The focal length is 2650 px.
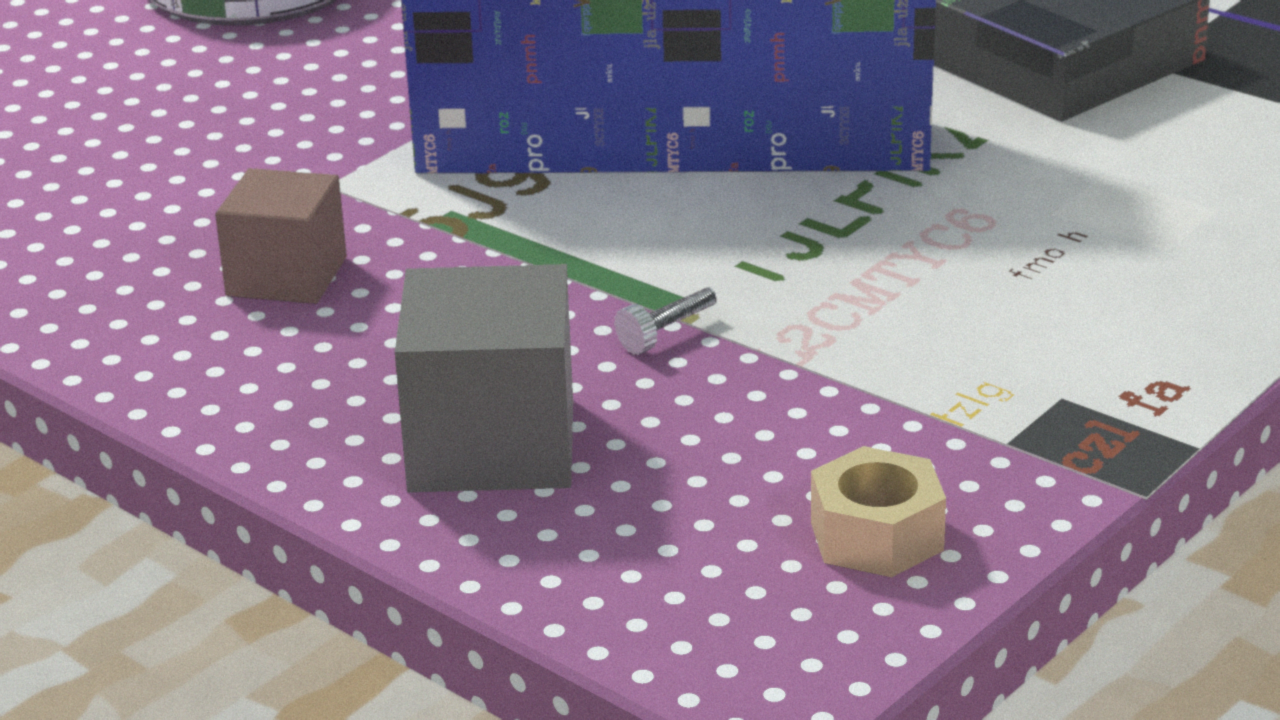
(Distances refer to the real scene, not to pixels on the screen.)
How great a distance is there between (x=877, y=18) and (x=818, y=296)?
0.101m

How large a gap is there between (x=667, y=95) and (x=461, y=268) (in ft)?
0.500

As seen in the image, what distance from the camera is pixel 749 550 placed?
0.699m

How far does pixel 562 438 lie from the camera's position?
718 mm

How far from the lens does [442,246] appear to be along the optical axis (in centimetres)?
84.5

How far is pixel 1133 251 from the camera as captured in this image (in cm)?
82.9

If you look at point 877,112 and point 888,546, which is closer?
point 888,546

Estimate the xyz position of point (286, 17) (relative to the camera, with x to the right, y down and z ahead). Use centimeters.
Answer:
(-13.3, -12.9, 99.7)

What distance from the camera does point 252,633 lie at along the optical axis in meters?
2.059

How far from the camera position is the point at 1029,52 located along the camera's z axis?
0.906 metres

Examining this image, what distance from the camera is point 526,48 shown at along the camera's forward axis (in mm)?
861

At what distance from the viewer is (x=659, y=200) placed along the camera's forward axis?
86.6 centimetres

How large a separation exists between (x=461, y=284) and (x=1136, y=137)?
277 mm

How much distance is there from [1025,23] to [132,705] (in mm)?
1247

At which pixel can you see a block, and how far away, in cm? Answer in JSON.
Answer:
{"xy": [281, 235], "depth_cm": 80.5}

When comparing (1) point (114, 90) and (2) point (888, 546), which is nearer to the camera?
(2) point (888, 546)

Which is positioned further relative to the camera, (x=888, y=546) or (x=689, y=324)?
(x=689, y=324)

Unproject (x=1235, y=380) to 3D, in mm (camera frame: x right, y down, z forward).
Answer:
(171, 6, 763)
